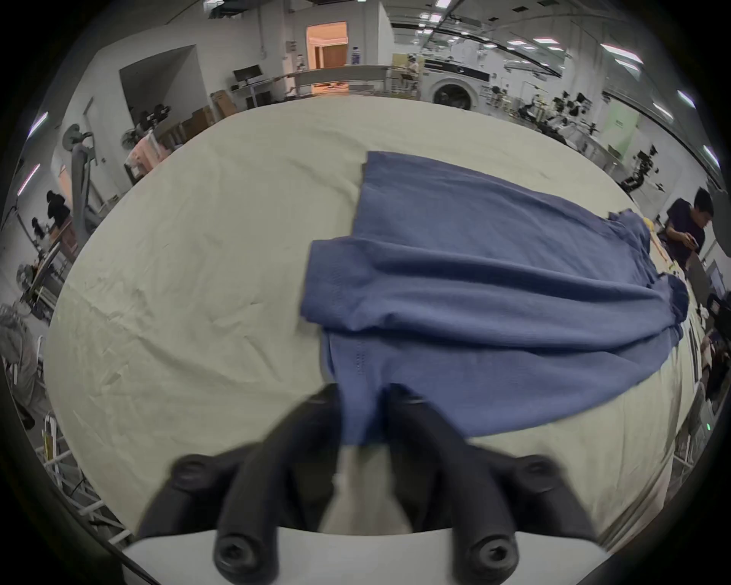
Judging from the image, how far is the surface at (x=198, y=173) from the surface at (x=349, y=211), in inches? roughly 12.3 in
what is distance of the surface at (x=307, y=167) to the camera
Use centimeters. roughly 22.8 cm
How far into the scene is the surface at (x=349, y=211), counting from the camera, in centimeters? roughly 18.5 cm
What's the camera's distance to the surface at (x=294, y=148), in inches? roughly 10.5 in
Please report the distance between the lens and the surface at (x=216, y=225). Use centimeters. roughly 17.9 cm
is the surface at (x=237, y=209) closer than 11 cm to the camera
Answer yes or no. no
